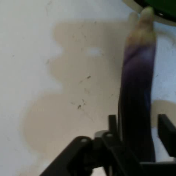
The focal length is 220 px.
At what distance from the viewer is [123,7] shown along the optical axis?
0.790 ft

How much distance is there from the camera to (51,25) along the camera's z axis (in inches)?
10.17

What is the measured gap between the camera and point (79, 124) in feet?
0.874

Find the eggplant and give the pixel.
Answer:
(137, 92)

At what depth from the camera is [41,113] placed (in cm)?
27.4

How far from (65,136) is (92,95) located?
2.45 inches

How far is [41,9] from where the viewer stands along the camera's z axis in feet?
0.847

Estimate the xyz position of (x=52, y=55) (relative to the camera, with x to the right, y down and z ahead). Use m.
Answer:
(-0.041, -0.039, 0.262)

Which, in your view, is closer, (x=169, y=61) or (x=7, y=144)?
(x=169, y=61)

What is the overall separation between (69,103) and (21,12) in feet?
0.395

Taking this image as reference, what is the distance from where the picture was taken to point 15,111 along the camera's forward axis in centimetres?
28.0

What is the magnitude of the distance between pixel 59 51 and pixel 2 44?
0.071m

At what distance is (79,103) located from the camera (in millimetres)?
264

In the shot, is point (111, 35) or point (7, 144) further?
point (7, 144)

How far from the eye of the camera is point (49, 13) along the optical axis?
257 millimetres

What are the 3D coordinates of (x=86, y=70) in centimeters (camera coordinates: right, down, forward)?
(-0.1, -2.1, 25.7)
